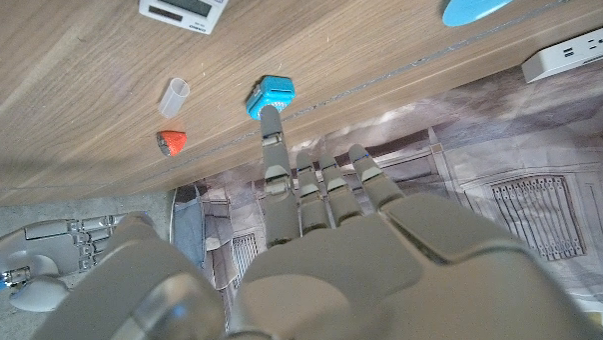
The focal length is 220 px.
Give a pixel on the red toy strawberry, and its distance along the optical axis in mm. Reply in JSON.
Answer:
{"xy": [170, 142], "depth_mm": 393}

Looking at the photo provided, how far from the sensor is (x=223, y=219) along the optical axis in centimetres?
91.9

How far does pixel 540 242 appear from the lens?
1.746 feet

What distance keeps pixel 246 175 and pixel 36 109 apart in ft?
2.011

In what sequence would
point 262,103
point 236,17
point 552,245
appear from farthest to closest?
point 552,245
point 262,103
point 236,17

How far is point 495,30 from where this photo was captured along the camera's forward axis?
0.358m

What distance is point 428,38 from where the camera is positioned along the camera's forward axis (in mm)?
332

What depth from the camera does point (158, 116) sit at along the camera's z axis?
34.3 cm

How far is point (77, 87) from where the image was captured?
0.239 m

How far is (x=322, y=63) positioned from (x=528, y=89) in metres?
0.552

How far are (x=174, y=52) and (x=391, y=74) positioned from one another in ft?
1.163

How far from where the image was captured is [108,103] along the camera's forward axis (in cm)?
27.9

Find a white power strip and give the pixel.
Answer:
(570, 49)

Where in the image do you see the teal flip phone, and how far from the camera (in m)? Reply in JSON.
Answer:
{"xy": [272, 96], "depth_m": 0.312}

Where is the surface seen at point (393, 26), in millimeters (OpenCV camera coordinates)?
(113, -161, 282)

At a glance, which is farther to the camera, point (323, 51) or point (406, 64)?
point (406, 64)

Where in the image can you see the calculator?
[184,6]

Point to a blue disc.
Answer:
[480, 3]

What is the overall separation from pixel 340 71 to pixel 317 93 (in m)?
0.070

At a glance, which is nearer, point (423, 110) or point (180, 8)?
point (180, 8)

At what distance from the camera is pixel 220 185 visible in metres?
0.930

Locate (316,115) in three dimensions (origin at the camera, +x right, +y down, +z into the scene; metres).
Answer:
(0.036, -0.118, 0.537)
